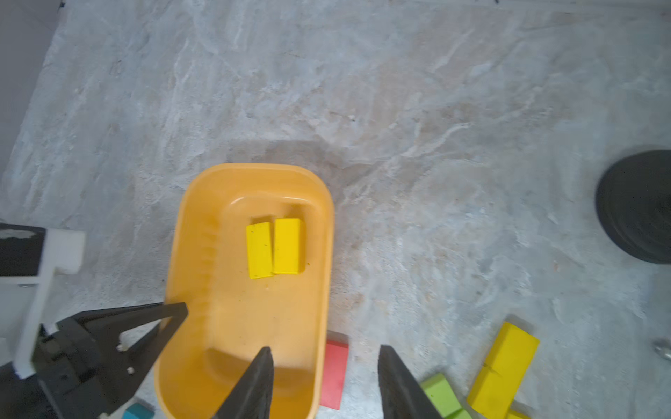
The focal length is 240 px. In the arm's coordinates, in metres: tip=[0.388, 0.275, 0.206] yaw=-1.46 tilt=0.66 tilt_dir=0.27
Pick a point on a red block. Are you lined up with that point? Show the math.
Red block: pixel (336, 350)
Where the gripper would land if it went straight down: (348, 295)
Error right in the image ~ -0.013 m
Error up in the image ~ -0.054 m
Image right, in the arm's axes = (cos(yaw), sin(yaw)) = (cos(-1.46), sin(-1.46)) = (0.111, -0.994)
Image up, in the arm's axes = (-sin(yaw), cos(yaw)) = (0.994, 0.111)
Move = error right * image right + error up * image up = -0.013 * (0.111, -0.994) + (-0.054) * (0.994, 0.111) = (-0.055, 0.007) m
Goal = tip + move = (0.388, 0.275) + (-0.055, 0.007) = (0.333, 0.282) m
Length of the move = sqrt((-0.055)**2 + 0.007**2) = 0.055 m
Lined up (within 0.02 m)? 0.055 >= 0.02, so no
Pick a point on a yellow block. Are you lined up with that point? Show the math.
Yellow block: pixel (259, 250)
Where the gripper would land if it went straight down: (348, 295)
Error right in the image ~ -0.105 m
Error up in the image ~ 0.049 m
Image right, in the arm's axes = (cos(yaw), sin(yaw)) = (cos(-1.46), sin(-1.46)) = (0.111, -0.994)
Image up, in the arm's axes = (-sin(yaw), cos(yaw)) = (0.994, 0.111)
Move = error right * image right + error up * image up = -0.105 * (0.111, -0.994) + 0.049 * (0.994, 0.111) = (0.037, 0.110) m
Goal = tip + move = (0.388, 0.275) + (0.037, 0.110) = (0.425, 0.385) m
Length of the move = sqrt(0.037**2 + 0.110**2) = 0.116 m
Lined up (within 0.02 m)? 0.116 >= 0.02, so no
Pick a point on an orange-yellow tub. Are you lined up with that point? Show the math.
Orange-yellow tub: pixel (248, 315)
Where the gripper would land if it went straight down: (348, 295)
Error right in the image ~ -0.122 m
Error up in the image ~ -0.024 m
Image right, in the arm's axes = (cos(yaw), sin(yaw)) = (cos(-1.46), sin(-1.46)) = (0.111, -0.994)
Image up, in the arm's axes = (-sin(yaw), cos(yaw)) = (0.994, 0.111)
Move = error right * image right + error up * image up = -0.122 * (0.111, -0.994) + (-0.024) * (0.994, 0.111) = (-0.037, 0.119) m
Goal = tip + move = (0.388, 0.275) + (-0.037, 0.119) = (0.351, 0.394) m
Length of the move = sqrt((-0.037)**2 + 0.119**2) = 0.125 m
Lined up (within 0.02 m)? 0.125 >= 0.02, so no
